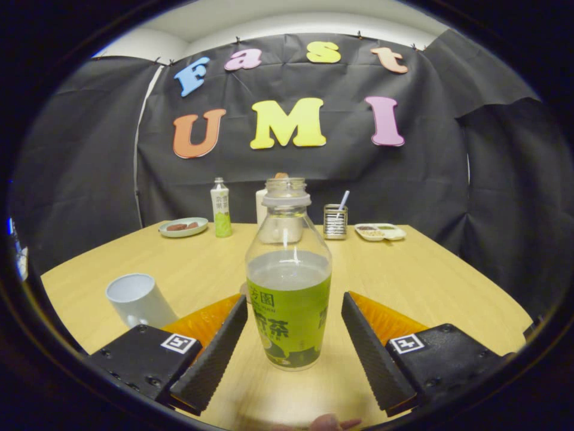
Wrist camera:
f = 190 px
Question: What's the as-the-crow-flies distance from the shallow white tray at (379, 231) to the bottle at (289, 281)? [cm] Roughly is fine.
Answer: approx. 54 centimeters

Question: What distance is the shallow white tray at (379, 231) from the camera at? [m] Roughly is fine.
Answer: approx. 0.56 meters

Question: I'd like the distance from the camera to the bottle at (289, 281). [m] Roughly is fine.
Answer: approx. 0.11 meters

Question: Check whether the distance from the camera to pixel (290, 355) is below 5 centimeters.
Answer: no

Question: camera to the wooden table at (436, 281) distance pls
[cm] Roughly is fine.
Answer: approx. 27 centimeters

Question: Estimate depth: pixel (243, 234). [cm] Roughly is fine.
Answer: approx. 66 centimeters

